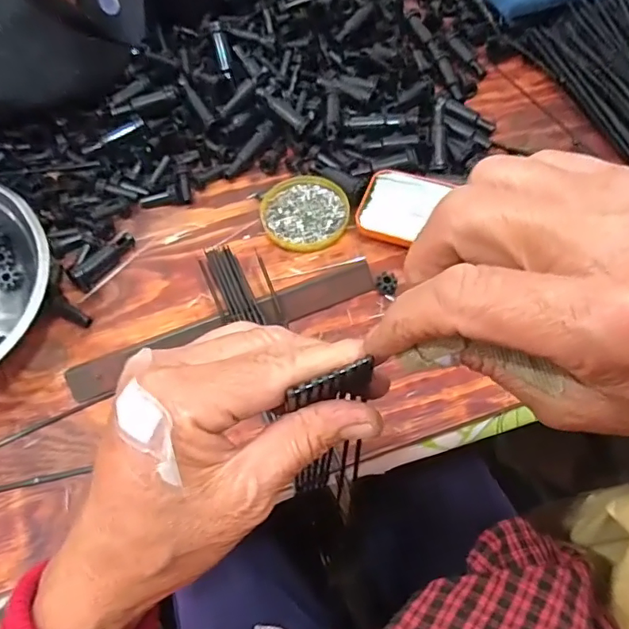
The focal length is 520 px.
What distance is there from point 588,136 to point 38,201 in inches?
22.06

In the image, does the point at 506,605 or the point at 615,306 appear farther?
the point at 506,605

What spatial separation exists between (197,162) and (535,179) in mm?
445

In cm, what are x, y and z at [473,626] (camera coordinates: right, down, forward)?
(12.5, 24.3, 38.2)

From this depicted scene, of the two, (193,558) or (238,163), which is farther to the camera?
(238,163)

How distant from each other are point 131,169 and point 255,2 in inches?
10.52

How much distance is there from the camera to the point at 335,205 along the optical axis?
522 mm

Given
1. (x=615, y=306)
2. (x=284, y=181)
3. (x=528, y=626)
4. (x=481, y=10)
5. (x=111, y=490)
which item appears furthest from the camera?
(x=481, y=10)

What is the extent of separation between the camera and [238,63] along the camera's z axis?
595 millimetres

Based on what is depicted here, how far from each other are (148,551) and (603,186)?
0.19 m

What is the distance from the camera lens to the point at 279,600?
1.462 feet

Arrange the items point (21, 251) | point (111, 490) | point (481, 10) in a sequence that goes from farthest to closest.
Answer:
point (481, 10), point (21, 251), point (111, 490)

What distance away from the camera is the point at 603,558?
0.65 metres

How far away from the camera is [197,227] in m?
0.53

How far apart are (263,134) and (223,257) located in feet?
0.55

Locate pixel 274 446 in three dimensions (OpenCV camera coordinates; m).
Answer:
(-0.015, 0.050, 0.194)

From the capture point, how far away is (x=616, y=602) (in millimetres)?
581

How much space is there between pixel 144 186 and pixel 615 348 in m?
0.49

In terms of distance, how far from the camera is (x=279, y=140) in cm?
57.5

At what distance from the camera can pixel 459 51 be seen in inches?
24.70

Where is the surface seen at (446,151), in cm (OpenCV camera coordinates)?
(13.3, -16.0, 53.5)

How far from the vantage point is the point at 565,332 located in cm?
14.2

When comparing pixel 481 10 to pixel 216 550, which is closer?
pixel 216 550
